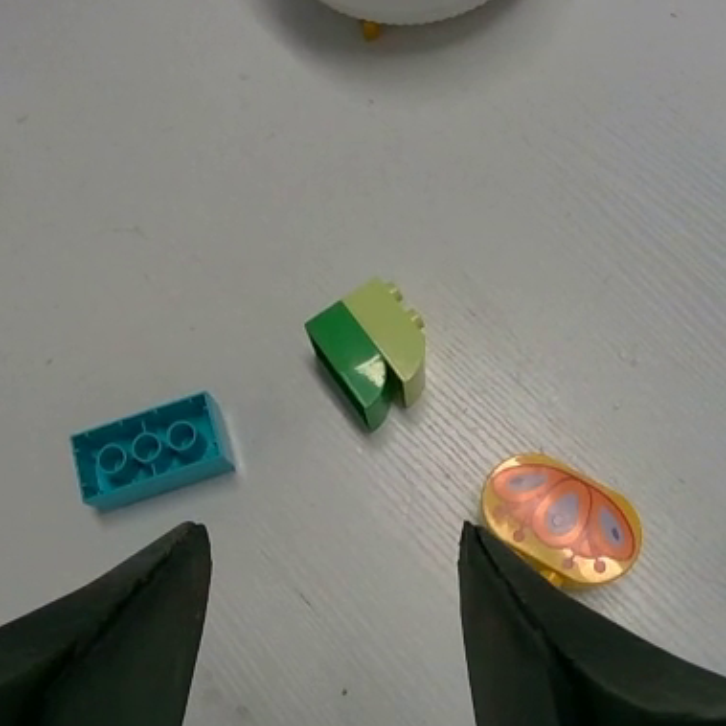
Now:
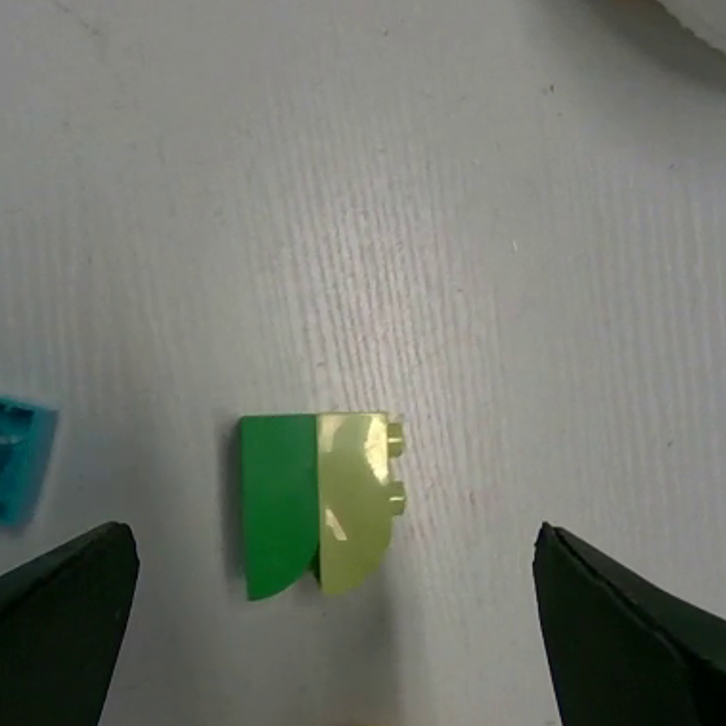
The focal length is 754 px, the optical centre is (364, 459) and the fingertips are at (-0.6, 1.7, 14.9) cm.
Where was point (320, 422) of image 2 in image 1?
[346, 302]
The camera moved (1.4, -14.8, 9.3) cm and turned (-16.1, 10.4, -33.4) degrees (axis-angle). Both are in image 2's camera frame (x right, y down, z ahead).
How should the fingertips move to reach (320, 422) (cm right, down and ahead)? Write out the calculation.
Match in image 1: (346, 302)
Lens distortion: small
With the camera's turn undone = (346, 302) rotated by (16.1, -10.4, 33.4) degrees = (371, 47)
Parallax in y = 47 - 422 = -375 px
Pixels from centre = 47 - 459 = -412 px
Depth = (focal length * move down - pixels from centre * move ahead) / parallax = (754 * (-14.8) - (-412) * 9.3) / (-375) = (-11159.2 - (-3831.6)) / (-375) = -7327.6 / (-375) = 19.5 cm
Right of the camera = (x - centre x) * depth / focal length = (320 - 364) * 19.5 / 754 = -1.1 cm
Down from the camera = (y - centre y) * depth / focal length = (422 - 459) * 19.5 / 754 = -1.0 cm
Offset = (right, down, depth) - fingertips = (-1.1, -1.0, 19.5) - (-0.6, 1.7, 14.9) = (-0.5, -2.7, 4.6) cm
Between the fingers? no
